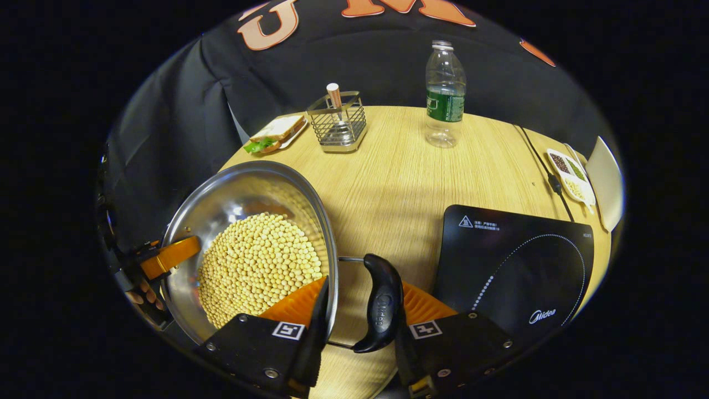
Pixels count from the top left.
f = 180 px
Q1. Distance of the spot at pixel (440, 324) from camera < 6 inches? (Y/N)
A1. Y.

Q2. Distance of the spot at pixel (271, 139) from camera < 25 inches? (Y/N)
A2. Y.

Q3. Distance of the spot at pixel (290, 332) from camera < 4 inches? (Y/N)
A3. Y.

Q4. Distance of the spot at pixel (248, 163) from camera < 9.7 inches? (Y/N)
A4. Y.

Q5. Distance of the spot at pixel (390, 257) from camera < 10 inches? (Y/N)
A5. Y.

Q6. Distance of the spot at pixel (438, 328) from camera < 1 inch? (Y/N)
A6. N.

